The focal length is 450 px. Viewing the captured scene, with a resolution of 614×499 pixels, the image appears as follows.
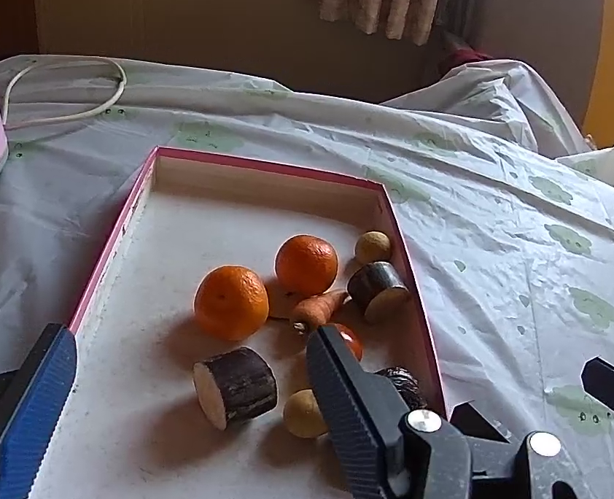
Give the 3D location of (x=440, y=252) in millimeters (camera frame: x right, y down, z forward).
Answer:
(112, 4, 361)

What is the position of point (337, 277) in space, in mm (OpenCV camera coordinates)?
(21, 19, 308)

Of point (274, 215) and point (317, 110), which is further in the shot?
point (317, 110)

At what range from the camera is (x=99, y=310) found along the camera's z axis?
0.233 m

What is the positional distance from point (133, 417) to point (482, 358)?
0.727ft

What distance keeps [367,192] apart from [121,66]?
0.371 metres

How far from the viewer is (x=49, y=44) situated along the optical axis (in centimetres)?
139.7

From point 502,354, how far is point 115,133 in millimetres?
383

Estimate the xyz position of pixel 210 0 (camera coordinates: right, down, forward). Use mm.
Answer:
(-270, -784, 1234)

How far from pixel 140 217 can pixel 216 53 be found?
1223mm

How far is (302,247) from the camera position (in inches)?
10.56

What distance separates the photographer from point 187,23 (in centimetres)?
129.3

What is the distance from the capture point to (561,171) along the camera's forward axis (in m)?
0.547

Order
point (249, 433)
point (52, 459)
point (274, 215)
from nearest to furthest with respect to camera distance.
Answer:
point (52, 459) < point (249, 433) < point (274, 215)

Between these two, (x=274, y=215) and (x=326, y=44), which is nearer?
(x=274, y=215)

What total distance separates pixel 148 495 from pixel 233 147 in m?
0.315

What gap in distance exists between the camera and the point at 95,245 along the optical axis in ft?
0.915

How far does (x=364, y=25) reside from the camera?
103.4 centimetres

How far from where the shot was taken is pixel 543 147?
0.817 metres

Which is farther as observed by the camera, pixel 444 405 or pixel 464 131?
pixel 464 131

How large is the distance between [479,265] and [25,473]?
1.166 feet

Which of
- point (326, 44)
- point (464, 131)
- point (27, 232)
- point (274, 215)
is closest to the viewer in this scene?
point (27, 232)

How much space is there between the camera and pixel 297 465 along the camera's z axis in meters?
0.201
